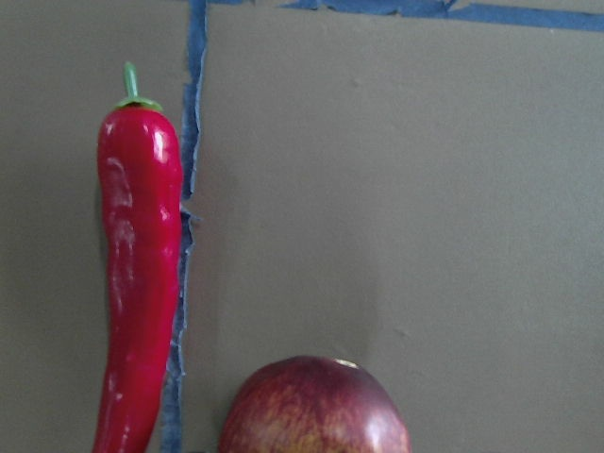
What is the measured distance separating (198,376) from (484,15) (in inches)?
9.27

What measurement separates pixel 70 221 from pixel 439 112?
192 millimetres

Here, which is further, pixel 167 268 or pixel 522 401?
pixel 522 401

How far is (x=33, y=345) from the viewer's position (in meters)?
0.206

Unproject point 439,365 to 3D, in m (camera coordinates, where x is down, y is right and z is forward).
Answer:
(0.071, 0.068, 0.219)

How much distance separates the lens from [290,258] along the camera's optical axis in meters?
0.217

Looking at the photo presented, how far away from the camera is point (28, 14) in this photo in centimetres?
21.4

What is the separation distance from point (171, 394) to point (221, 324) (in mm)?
40

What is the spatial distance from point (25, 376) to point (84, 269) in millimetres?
57

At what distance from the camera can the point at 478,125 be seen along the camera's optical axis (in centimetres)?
22.7

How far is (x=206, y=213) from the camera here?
8.45 inches

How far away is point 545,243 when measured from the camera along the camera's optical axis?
0.226 meters

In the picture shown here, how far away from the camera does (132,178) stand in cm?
18.2

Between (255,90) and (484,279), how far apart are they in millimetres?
151

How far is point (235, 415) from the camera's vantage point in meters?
0.175

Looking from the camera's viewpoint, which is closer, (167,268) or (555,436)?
(167,268)

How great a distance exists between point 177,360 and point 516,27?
0.801ft

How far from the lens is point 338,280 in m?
0.218

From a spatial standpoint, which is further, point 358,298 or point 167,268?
point 358,298

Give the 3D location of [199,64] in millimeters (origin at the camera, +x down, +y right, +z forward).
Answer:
(-80, -52, 218)

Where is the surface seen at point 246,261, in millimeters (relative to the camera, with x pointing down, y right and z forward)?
(18, -28, 215)
